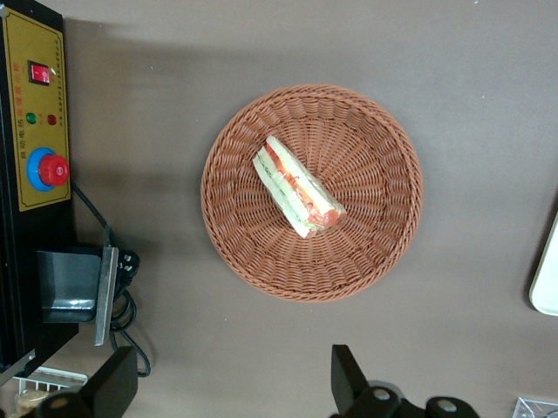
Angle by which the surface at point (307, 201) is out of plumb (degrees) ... 56°
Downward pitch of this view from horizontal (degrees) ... 78°
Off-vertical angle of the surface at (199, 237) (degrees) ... 90°
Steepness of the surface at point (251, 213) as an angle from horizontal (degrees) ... 0°
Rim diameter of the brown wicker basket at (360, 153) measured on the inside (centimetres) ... 27.5 cm
